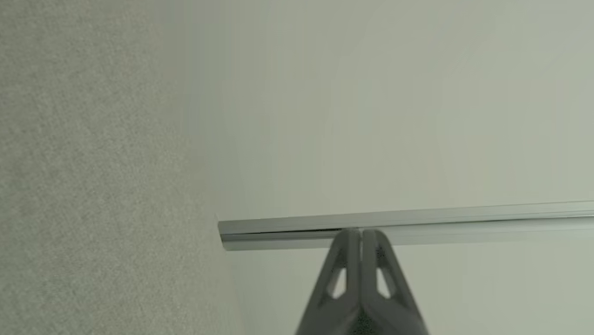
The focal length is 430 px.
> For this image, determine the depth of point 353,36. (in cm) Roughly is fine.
64 cm
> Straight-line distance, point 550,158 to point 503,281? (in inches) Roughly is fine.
9 in
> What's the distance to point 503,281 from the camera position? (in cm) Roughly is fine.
71 cm
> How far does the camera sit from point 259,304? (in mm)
803 mm
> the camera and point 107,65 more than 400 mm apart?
No
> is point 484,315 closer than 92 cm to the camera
Yes
